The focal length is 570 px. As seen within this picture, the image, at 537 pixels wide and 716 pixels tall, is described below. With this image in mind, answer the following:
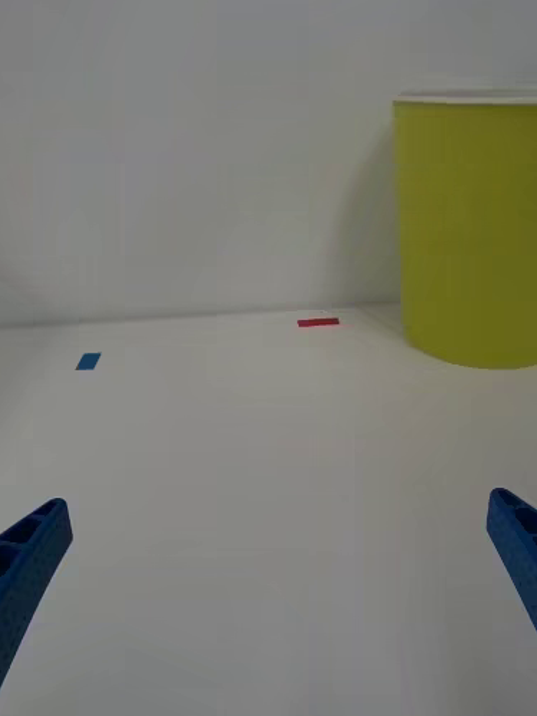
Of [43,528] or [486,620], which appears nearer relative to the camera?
[43,528]

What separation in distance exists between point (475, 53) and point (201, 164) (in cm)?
29.8

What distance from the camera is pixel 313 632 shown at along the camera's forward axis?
28.0 centimetres

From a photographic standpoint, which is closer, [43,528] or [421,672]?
[43,528]

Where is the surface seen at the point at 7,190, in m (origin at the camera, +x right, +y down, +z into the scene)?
(-0.272, -0.176, 0.591)

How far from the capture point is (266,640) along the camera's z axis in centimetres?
27.7

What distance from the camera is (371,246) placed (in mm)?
637

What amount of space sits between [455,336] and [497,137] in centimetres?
17.8

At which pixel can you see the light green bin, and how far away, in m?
(509, 227), 0.438 m

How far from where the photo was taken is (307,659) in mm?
268

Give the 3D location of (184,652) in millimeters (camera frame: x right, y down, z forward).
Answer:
(-41, 142, 274)

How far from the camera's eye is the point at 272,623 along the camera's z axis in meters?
0.286

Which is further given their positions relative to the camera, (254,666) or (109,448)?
(109,448)

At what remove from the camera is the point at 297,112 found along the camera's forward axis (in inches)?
22.27

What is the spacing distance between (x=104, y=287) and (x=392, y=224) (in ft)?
1.092

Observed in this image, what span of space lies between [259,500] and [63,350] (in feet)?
1.050

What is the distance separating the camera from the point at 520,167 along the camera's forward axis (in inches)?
16.19

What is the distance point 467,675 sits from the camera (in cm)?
25.5
